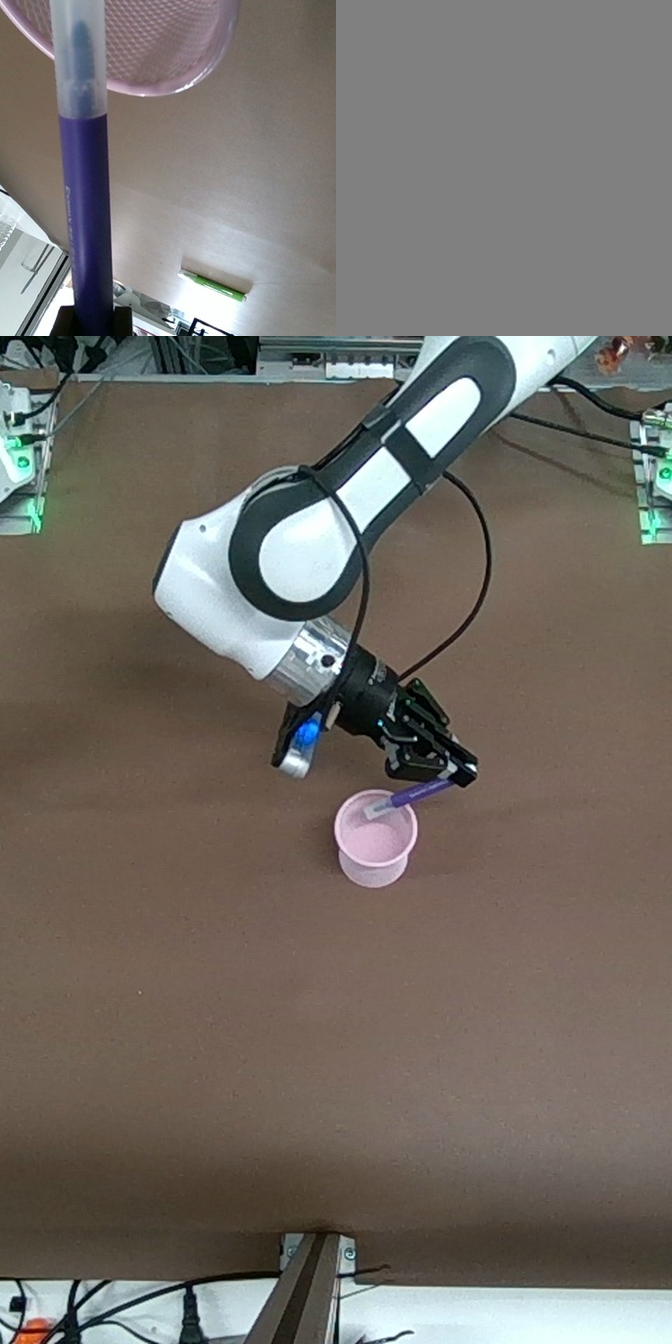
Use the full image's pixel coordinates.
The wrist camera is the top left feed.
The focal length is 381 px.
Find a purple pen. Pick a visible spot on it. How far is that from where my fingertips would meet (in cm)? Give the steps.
Where the fingertips would meet: pixel (93, 328), depth ≈ 16.4 cm
Purple pen: pixel (85, 200), depth ≈ 12.8 cm
Ahead = object depth - fingertip depth = 12.8 - 16.4 = -3.6 cm
Right of the fingertips ≈ 0.0 cm
Down from the fingertips ≈ -5.7 cm
Straight-line distance = √(ahead² + right² + down²) = √((-3.6)² + 0.0² + (-5.7)²) = 6.7 cm
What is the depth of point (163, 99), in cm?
30.7
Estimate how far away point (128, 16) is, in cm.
18.0
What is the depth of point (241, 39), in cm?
22.2
